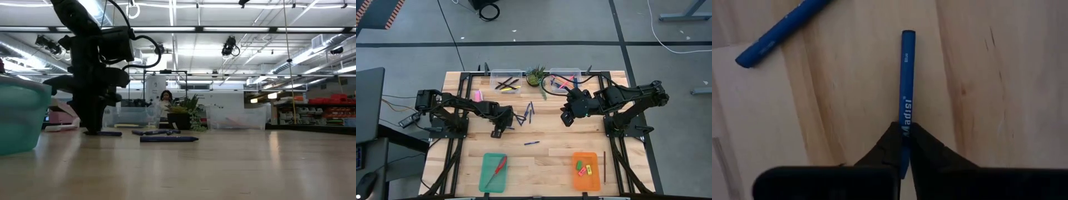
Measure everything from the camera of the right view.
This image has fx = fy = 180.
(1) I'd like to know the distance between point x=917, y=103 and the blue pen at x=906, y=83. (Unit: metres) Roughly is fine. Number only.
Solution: 0.02
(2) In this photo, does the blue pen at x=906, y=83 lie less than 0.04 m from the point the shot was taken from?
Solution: No
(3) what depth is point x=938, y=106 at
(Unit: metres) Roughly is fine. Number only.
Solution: 0.11
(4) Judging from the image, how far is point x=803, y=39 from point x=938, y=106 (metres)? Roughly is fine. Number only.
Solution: 0.09
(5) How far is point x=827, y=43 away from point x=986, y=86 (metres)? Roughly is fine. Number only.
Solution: 0.10
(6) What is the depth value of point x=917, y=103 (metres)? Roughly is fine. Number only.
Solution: 0.11
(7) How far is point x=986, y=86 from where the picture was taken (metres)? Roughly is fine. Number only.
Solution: 0.11
